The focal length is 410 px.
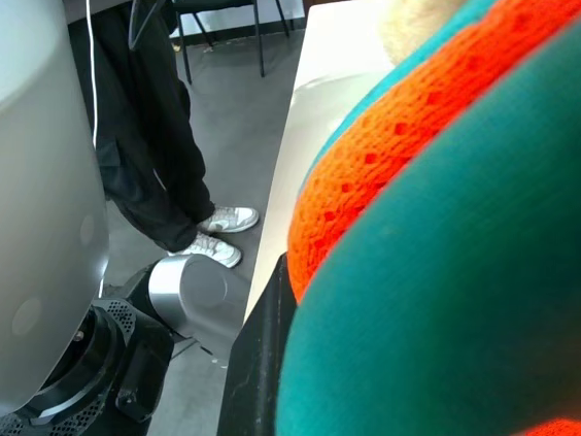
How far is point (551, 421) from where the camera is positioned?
0.238 ft

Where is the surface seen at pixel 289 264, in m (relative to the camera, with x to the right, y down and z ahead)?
(0.000, 0.008, 0.069)

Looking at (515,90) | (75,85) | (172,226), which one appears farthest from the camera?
(172,226)

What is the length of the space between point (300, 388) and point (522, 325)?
35 mm

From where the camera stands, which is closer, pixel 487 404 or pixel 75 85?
pixel 487 404

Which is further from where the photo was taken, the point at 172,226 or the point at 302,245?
the point at 172,226

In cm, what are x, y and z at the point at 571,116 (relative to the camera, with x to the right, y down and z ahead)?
(3.6, -1.3, 5.0)

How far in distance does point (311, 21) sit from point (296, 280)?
0.65 metres

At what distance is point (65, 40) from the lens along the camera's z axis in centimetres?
13.4

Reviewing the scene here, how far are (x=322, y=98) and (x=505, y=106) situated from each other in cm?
44.0

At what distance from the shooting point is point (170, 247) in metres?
1.17

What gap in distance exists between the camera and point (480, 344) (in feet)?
0.20

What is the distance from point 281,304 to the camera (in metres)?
0.07

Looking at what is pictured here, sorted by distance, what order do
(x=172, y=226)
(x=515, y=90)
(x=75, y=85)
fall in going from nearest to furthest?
(x=515, y=90) < (x=75, y=85) < (x=172, y=226)

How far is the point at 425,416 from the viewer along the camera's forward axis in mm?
58

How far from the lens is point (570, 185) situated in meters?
0.05

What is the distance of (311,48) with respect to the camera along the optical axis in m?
0.56

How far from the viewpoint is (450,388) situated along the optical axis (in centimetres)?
5.9

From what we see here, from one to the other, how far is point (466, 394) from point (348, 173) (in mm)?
38

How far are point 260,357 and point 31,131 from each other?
9.7 centimetres

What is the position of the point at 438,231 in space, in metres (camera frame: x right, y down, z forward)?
(0.020, 0.002, 0.054)
